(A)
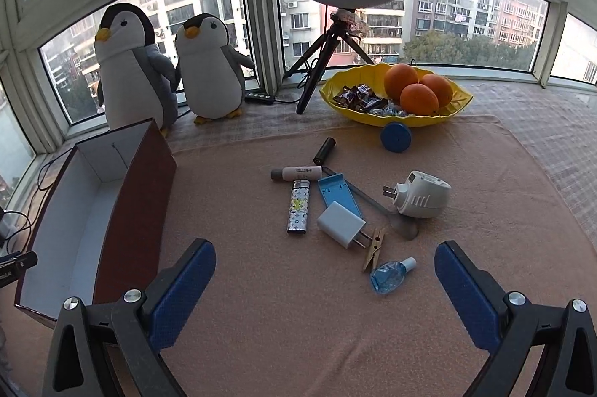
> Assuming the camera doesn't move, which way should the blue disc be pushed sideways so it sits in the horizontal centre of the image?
left
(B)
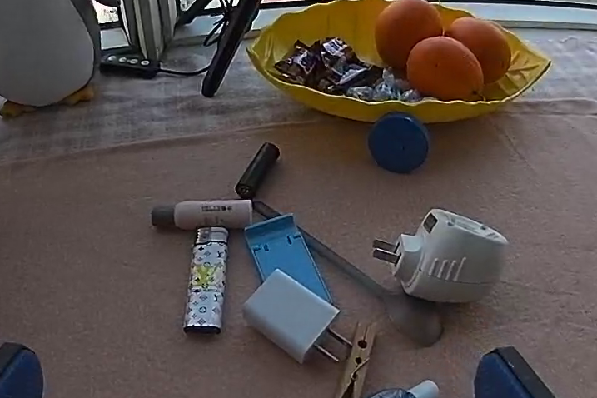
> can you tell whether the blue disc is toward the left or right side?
right
